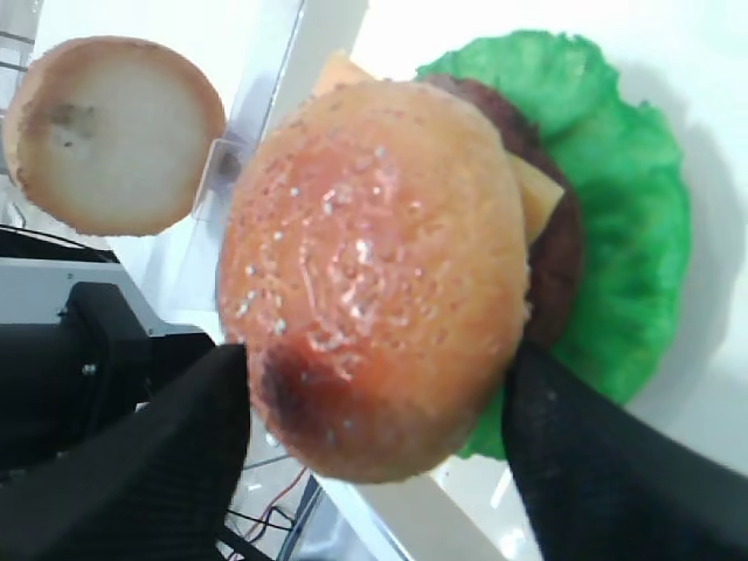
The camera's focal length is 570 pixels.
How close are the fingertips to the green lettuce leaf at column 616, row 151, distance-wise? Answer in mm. About 78mm.
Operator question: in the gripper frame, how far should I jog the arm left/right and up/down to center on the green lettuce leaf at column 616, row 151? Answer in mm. 57mm to the right, then 43mm up.
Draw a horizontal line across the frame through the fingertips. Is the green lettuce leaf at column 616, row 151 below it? No.
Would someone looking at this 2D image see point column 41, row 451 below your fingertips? Yes.
